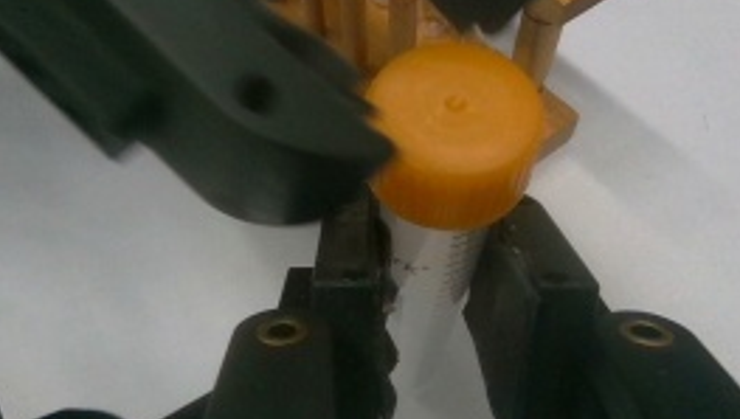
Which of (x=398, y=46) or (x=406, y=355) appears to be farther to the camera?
(x=398, y=46)

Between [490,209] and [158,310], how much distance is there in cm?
18.1

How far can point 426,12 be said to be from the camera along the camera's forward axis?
0.271 m

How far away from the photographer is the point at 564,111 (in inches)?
9.53

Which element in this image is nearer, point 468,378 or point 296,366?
point 296,366

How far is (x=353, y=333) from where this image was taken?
0.246ft

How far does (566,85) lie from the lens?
27.1 cm

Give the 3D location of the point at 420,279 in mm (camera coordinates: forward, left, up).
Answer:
(84, -7, -10)

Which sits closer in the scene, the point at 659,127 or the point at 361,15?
the point at 361,15

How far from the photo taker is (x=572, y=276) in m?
0.075

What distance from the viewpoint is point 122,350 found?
0.206 m

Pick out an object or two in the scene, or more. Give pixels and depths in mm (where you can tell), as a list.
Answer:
- clear tube [434, 276]
- orange cap [454, 150]: 54 mm

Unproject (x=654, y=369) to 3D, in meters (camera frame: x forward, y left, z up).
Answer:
(0.064, -0.030, -0.017)

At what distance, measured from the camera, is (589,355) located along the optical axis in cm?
7.3

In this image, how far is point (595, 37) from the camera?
0.288 m

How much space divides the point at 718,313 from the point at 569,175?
0.237 feet

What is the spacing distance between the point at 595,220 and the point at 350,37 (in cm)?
11.8

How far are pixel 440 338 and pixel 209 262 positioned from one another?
138mm
